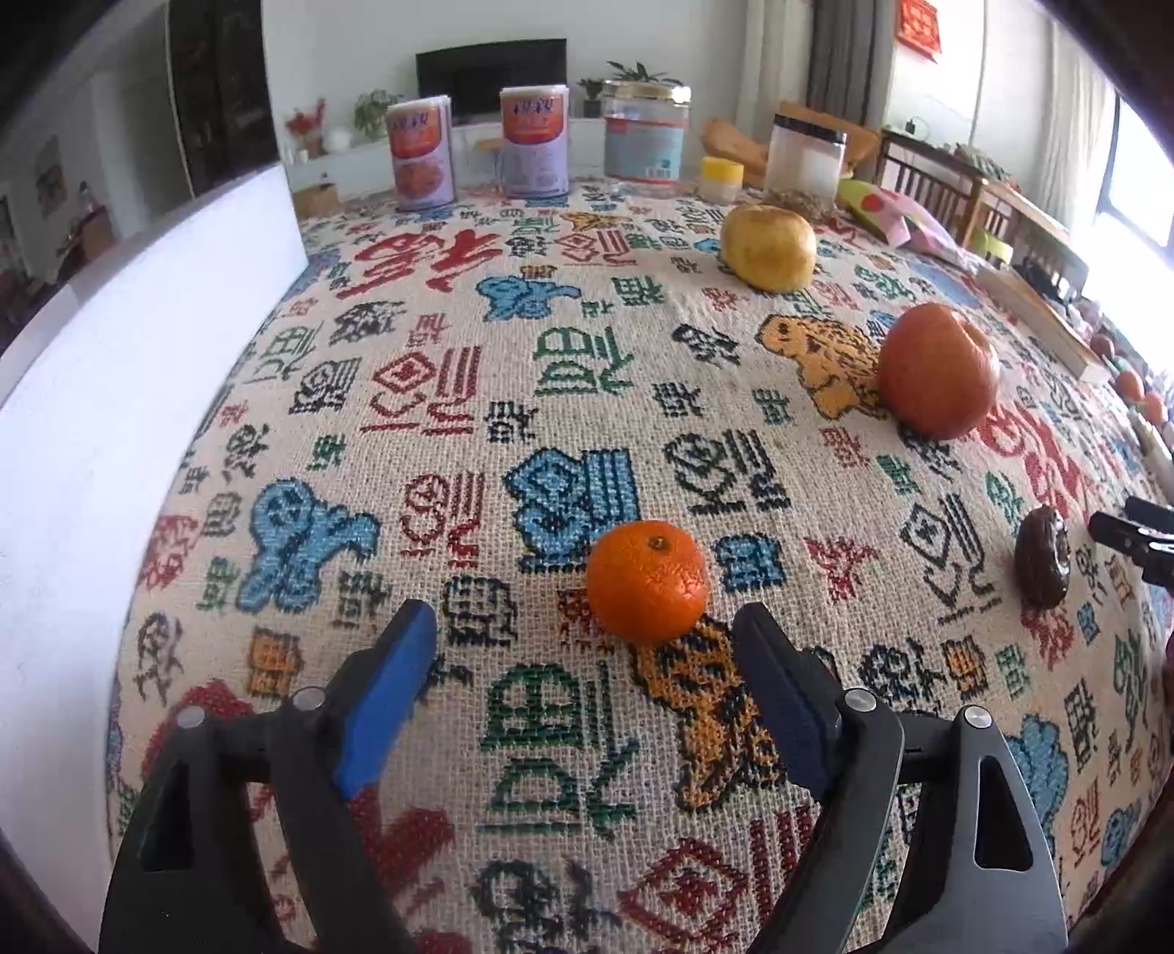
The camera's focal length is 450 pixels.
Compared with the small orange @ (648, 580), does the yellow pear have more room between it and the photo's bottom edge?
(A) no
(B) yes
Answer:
B
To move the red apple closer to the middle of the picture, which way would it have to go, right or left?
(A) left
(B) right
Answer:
A
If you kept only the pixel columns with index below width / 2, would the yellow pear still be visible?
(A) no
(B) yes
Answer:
A
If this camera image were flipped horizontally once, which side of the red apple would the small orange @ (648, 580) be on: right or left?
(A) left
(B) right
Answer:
B
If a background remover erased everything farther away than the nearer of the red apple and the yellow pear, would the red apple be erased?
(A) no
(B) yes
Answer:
A
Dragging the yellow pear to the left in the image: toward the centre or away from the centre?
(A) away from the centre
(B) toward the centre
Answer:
B
